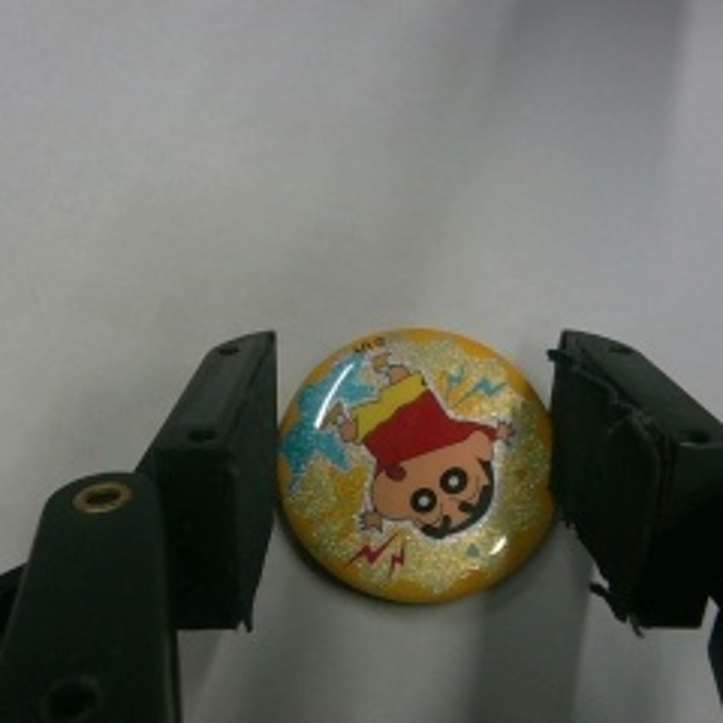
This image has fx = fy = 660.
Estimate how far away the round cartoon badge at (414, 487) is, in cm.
9.5
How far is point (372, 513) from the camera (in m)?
0.09
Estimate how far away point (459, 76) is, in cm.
14.7
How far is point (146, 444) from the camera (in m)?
0.11
